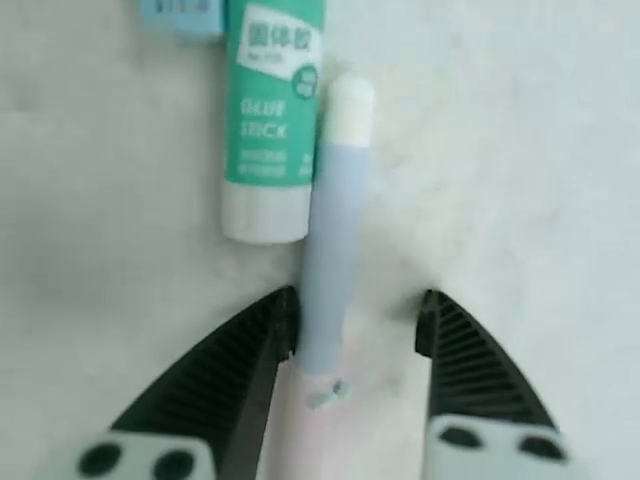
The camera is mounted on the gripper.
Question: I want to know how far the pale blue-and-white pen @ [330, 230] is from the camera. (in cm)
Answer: 11.4

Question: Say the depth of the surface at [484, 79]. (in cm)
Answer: 10.9

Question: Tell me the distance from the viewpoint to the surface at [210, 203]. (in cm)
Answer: 11.7

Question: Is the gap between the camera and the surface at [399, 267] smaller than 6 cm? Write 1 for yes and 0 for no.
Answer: 0

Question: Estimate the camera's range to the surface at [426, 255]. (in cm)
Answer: 12.2

